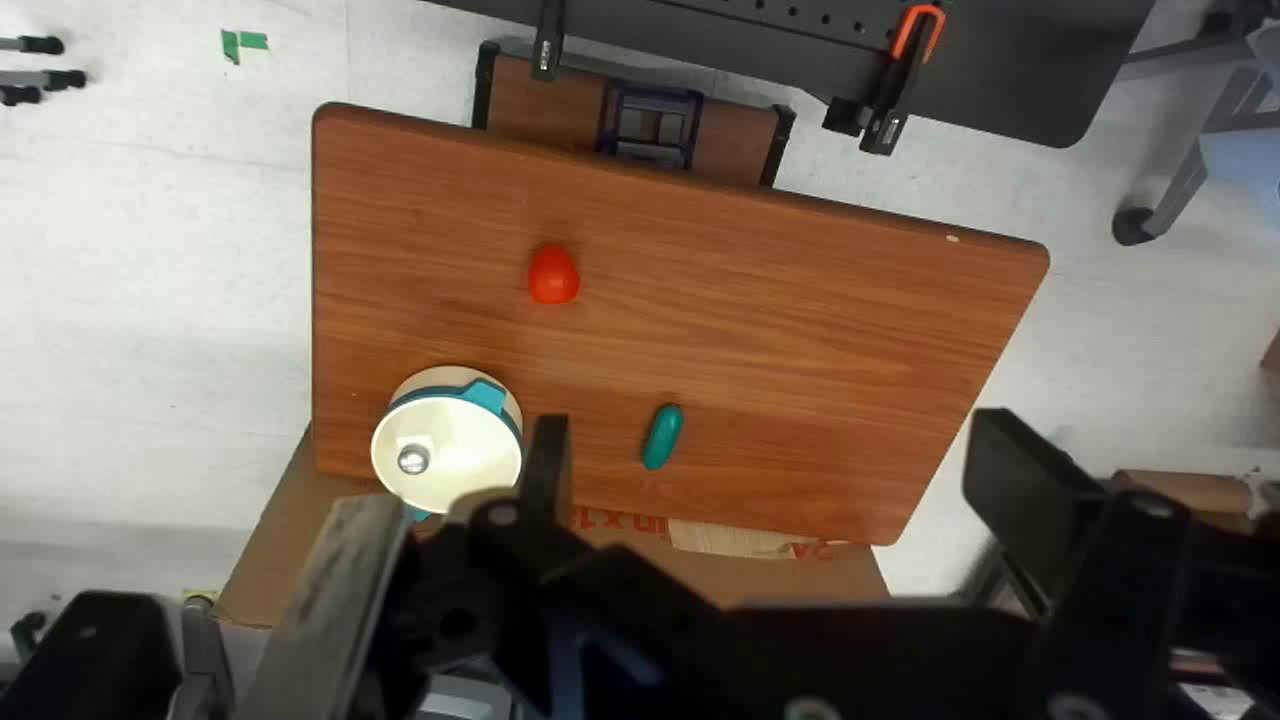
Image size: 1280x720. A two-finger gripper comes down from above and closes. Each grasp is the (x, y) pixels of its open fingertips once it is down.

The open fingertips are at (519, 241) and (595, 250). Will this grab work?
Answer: No

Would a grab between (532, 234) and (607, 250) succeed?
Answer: No

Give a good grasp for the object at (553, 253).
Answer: [[517, 263], [591, 274]]

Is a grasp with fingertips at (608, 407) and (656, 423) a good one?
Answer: No

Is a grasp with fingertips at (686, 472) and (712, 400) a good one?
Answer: No

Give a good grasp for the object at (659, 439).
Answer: [[639, 428], [682, 438]]

